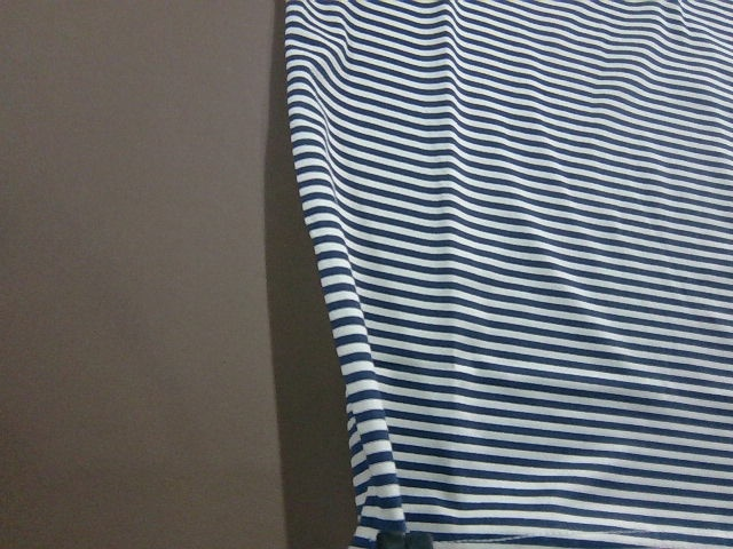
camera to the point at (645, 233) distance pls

About 263 millimetres

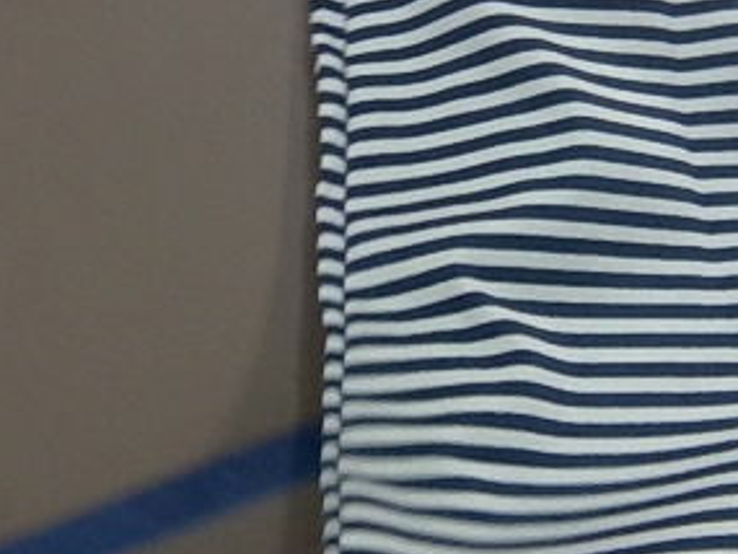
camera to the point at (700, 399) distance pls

About 240 millimetres

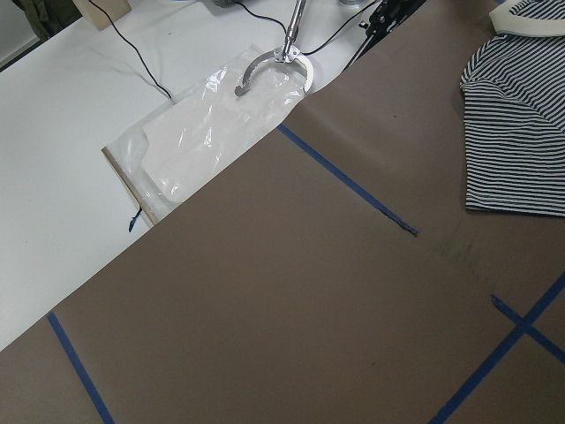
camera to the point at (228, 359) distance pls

About 471 millimetres

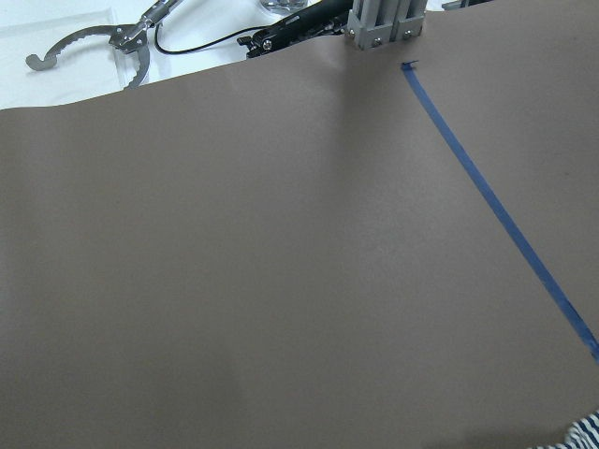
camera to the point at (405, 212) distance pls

About 340 millimetres

